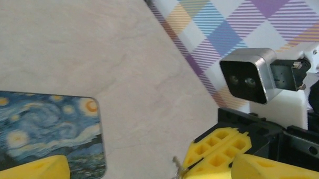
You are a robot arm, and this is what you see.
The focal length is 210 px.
Q1. Would you say the tin at column 39, row 131 is less than 10 centimeters from the gripper's fingertips?
A1. nope

